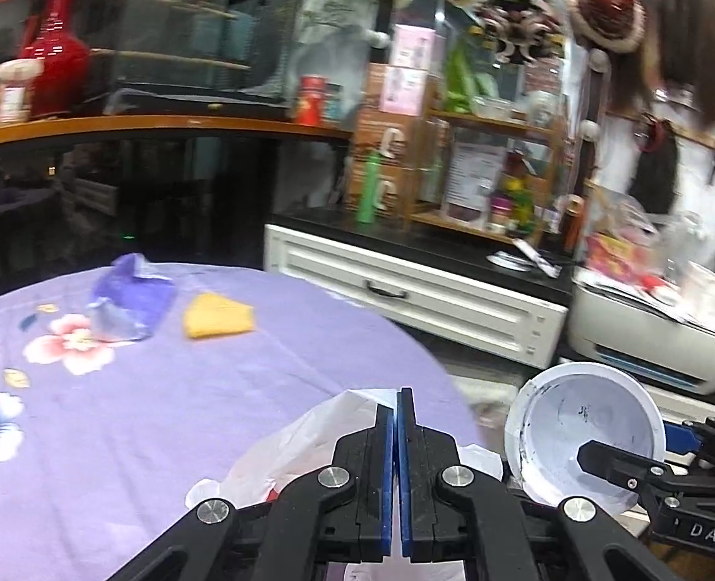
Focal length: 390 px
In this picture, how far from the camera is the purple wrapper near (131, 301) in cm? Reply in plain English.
46 centimetres from the camera.
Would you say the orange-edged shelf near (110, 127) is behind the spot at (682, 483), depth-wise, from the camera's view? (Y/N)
Y
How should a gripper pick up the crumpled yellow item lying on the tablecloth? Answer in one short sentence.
Pinch it gently from above by a raised part, taking care not to grab the tablecloth.
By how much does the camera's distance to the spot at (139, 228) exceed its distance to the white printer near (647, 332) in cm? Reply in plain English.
It's 91 centimetres farther away.
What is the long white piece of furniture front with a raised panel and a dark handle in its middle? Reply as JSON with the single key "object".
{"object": "drawer"}
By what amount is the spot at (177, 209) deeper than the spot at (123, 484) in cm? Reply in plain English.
By about 130 centimetres.
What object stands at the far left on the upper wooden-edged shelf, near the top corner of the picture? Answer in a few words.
A glossy red vase
